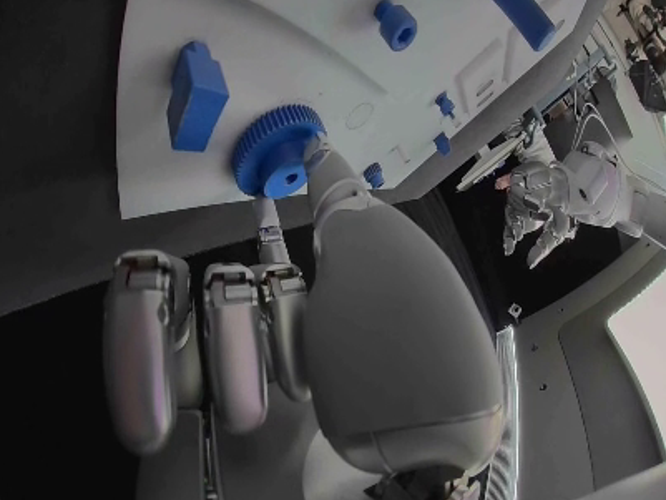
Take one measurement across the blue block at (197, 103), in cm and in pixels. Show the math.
Actual size ≈ 3.1 cm
Opposite edges: (191, 152), (205, 43)
Size in pixels = √((205 − 191)² + (152 − 43)²) = 110 px
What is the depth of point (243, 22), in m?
0.061
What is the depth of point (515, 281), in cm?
213.8
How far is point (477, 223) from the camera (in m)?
2.419
